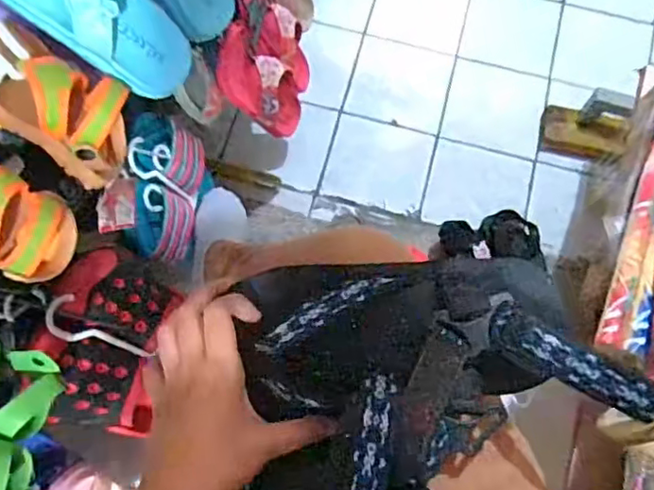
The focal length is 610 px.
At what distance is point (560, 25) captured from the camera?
1.393 m

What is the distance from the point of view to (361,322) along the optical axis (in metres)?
0.377

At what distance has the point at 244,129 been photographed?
1.256 meters

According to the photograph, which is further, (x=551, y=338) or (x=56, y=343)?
(x=56, y=343)

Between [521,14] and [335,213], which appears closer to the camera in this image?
[335,213]

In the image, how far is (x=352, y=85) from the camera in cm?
129.9

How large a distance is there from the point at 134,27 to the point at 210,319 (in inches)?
8.99

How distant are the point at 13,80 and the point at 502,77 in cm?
112.0

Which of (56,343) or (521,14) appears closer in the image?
(56,343)

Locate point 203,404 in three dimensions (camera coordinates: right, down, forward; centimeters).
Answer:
(-7.6, 9.9, 36.6)

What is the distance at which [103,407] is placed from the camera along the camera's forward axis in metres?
0.696

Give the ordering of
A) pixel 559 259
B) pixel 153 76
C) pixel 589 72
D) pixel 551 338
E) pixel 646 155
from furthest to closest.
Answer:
pixel 589 72 → pixel 559 259 → pixel 646 155 → pixel 153 76 → pixel 551 338

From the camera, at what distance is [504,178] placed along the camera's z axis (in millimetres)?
1242

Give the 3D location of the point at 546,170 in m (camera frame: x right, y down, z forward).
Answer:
(0.438, -0.145, 1.243)

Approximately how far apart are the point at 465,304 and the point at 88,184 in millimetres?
303

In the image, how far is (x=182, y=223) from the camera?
2.800 feet

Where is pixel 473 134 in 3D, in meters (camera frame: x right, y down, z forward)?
(0.301, -0.224, 1.278)

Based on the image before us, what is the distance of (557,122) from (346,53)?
0.459 meters

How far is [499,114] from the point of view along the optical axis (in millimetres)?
1300

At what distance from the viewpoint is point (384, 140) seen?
1.263 m

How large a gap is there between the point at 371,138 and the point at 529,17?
0.484 m

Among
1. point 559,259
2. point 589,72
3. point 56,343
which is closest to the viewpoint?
point 56,343

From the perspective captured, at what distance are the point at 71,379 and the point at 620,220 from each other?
69.9 centimetres
